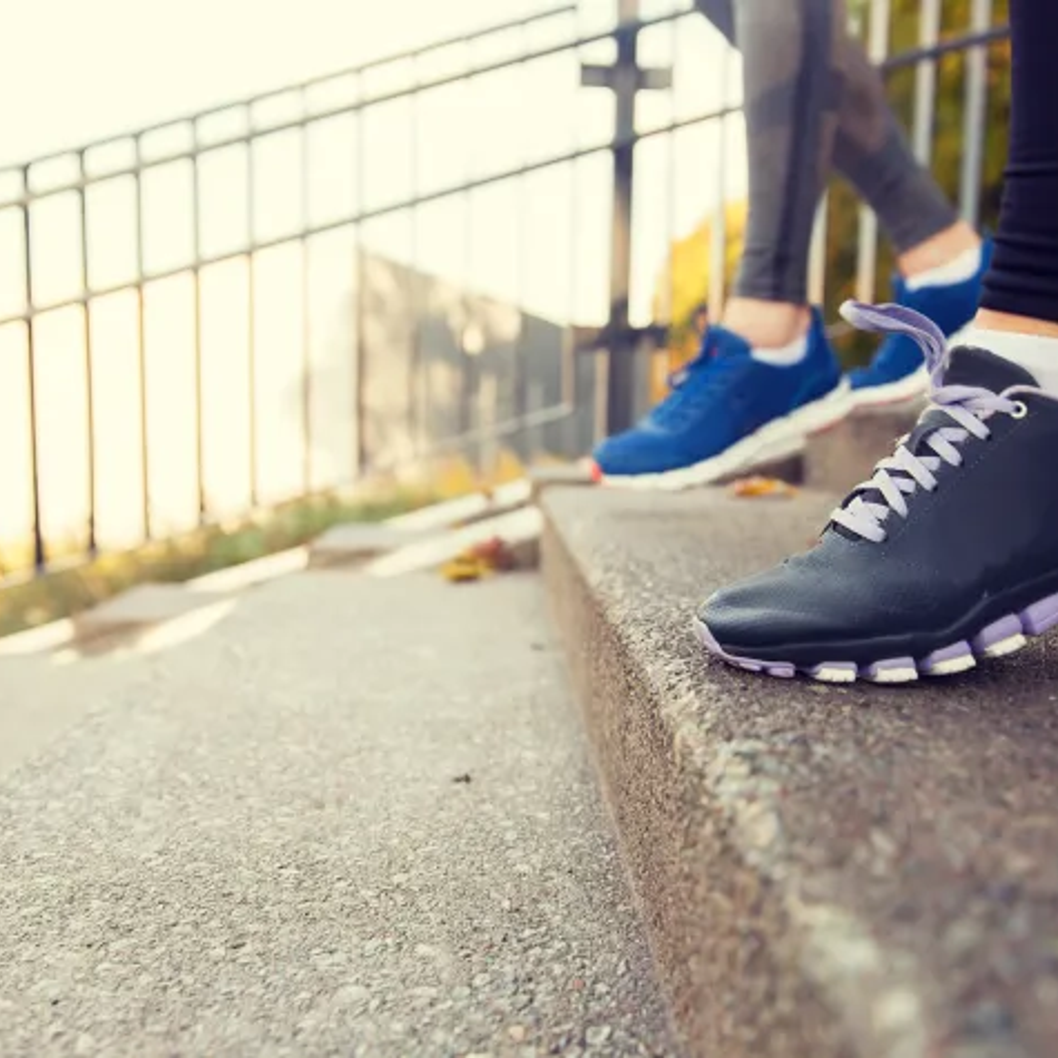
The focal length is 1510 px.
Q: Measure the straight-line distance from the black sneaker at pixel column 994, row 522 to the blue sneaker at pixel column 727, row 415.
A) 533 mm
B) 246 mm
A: A
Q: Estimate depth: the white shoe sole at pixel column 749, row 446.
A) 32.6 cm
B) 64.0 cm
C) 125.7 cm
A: C
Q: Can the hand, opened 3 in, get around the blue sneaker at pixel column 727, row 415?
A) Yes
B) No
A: B
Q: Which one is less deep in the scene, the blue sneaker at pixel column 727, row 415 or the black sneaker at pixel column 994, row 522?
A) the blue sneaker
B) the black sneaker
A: B
